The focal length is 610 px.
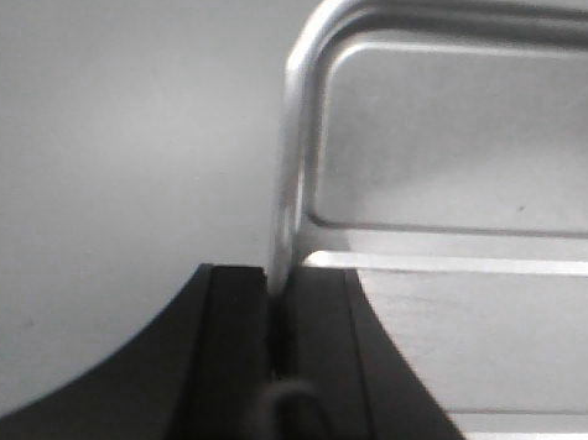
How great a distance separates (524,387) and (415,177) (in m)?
0.069

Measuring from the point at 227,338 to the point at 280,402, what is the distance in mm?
15

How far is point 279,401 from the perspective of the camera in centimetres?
8.3

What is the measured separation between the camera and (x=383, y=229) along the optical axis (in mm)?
150

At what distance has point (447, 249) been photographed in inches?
6.13

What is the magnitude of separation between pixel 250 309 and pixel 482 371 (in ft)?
0.298

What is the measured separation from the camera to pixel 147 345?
0.088m

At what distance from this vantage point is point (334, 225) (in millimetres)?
146

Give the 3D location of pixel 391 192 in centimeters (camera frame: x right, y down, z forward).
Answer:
(2.3, -0.7, 14.6)

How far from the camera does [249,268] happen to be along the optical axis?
11.4 cm

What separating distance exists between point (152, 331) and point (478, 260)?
9.4 cm

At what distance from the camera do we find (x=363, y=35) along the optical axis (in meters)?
0.130

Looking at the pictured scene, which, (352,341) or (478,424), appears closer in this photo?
(352,341)

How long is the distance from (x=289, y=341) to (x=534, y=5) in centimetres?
8.6

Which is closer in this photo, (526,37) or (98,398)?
(98,398)

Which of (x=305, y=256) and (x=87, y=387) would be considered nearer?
(x=87, y=387)

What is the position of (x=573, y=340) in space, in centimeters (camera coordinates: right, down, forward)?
(7.3, 3.1, 16.8)

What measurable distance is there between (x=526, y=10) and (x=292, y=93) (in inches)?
2.05

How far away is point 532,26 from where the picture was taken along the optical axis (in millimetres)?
133

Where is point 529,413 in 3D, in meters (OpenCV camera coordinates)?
(0.064, 0.052, 0.175)

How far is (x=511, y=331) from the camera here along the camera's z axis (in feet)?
0.536
